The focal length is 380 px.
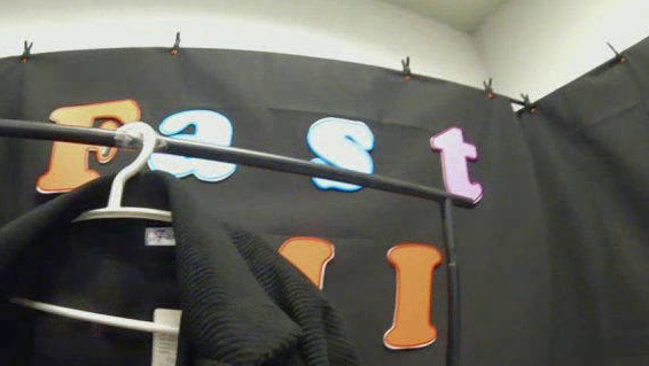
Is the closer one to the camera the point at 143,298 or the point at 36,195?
the point at 143,298

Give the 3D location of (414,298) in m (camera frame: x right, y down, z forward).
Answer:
(0.244, 0.325, 0.884)

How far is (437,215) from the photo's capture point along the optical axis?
1012 millimetres

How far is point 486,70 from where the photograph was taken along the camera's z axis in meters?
2.22

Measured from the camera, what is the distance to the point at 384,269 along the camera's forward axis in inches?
35.62

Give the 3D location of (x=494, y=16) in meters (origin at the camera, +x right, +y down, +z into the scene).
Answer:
(1.247, -1.315, 2.106)

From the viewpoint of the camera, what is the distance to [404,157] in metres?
1.06

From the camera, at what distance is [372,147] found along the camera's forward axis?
1.05 m

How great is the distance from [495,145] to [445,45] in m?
1.31

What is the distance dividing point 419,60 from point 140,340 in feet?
7.00

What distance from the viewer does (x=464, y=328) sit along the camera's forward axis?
88.5cm

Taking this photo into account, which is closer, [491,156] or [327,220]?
[327,220]

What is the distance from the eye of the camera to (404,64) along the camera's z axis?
4.078ft

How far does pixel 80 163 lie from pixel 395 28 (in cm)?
197.2

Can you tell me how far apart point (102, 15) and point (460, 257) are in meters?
2.01

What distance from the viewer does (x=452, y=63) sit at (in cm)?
209.0

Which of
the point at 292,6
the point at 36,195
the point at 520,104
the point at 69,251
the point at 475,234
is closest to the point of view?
the point at 69,251
